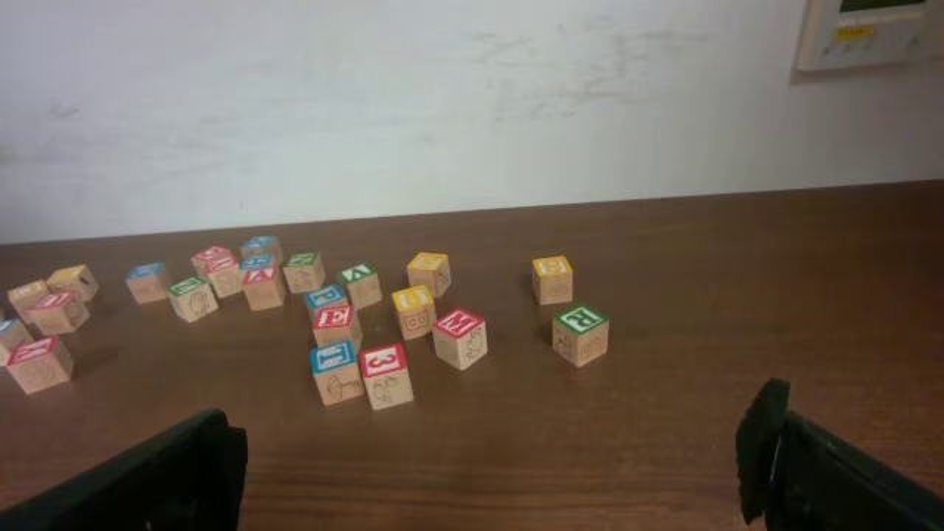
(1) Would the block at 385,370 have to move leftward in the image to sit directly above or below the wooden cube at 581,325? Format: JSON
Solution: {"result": "no"}
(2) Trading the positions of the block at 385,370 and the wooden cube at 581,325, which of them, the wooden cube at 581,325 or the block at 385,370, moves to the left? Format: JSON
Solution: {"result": "the wooden cube"}
